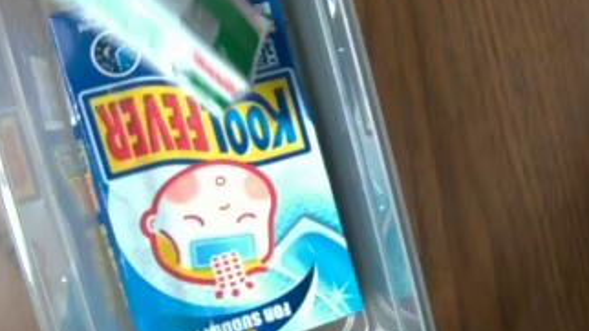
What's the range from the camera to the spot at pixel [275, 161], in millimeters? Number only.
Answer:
279
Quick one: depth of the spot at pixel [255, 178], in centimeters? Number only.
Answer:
27.9
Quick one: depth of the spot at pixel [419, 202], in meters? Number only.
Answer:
0.324
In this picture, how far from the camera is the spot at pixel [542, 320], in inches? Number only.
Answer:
13.1
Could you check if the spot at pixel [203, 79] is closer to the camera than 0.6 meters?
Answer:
Yes
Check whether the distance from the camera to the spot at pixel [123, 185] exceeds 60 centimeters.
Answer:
No
